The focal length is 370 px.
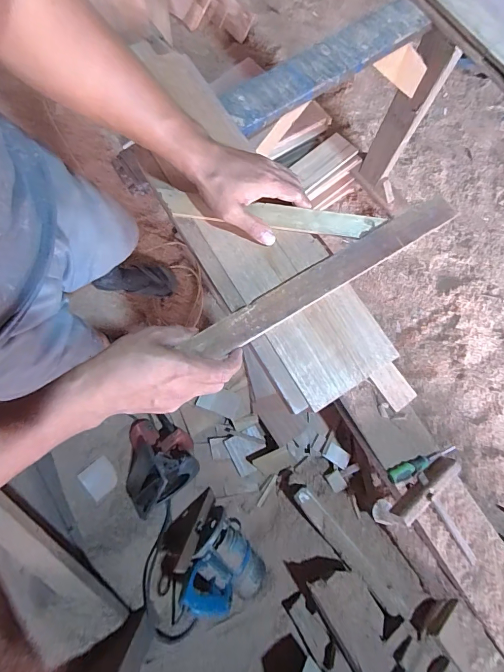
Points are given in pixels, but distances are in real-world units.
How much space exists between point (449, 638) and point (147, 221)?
4.710ft

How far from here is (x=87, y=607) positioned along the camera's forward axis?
35.39 inches

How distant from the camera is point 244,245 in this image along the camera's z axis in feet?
1.536

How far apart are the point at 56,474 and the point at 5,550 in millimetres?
307

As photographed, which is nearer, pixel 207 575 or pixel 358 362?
pixel 358 362

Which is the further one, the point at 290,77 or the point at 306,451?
the point at 306,451

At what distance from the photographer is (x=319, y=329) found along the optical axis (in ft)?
1.485

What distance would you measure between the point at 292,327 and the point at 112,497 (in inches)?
37.44

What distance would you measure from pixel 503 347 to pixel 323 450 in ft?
2.362

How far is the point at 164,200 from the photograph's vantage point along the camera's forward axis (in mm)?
467

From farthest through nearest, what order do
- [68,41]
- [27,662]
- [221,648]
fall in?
[221,648] > [27,662] > [68,41]

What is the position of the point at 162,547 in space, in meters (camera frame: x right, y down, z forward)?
(-0.245, 0.569, 1.086)

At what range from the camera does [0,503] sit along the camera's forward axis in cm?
83.9

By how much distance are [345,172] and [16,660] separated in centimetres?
160.8

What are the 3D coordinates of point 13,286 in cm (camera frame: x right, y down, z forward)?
(-22.9, -5.0, 35.2)

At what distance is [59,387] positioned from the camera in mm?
347

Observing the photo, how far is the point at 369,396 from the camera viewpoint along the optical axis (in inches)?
37.63

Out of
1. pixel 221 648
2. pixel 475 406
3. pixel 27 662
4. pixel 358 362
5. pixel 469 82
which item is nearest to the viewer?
pixel 358 362

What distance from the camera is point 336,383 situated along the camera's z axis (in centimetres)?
44.2

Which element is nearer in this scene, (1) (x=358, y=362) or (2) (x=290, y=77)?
(1) (x=358, y=362)

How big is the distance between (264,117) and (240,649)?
1227 mm

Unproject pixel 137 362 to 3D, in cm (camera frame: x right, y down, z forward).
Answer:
(-11.1, 2.2, 36.3)

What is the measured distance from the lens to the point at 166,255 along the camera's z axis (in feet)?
4.366
